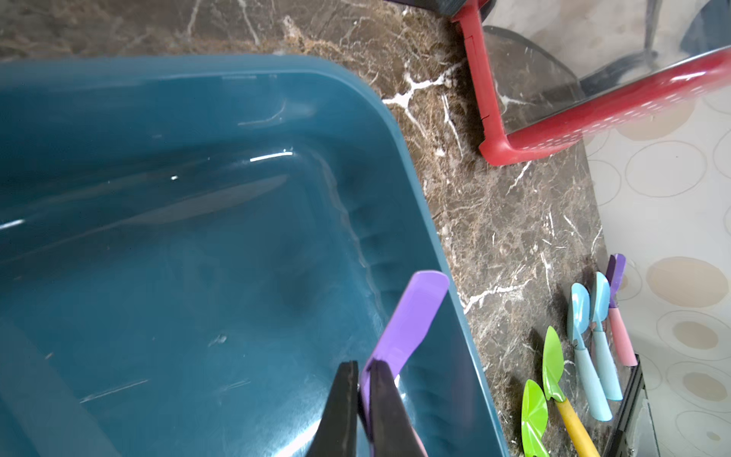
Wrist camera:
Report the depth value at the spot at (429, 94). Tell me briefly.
Close to 280 millimetres.
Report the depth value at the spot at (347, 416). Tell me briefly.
Close to 68 millimetres.
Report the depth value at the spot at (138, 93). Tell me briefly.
Close to 91 millimetres.
